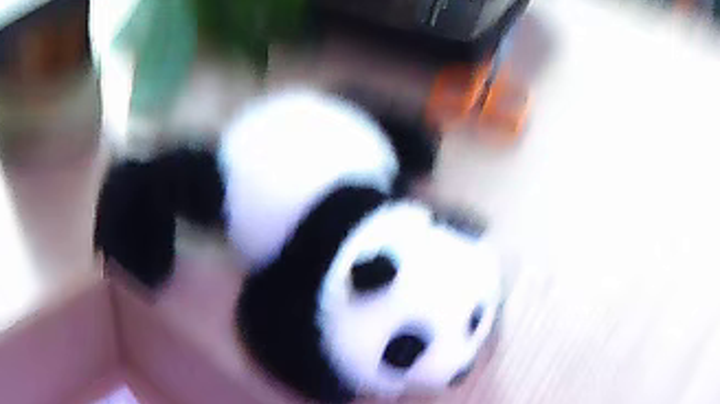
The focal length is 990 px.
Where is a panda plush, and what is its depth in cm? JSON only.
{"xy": [369, 293], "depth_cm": 39.0}
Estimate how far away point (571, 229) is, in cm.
48.8
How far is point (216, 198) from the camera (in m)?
0.439
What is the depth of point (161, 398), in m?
0.416
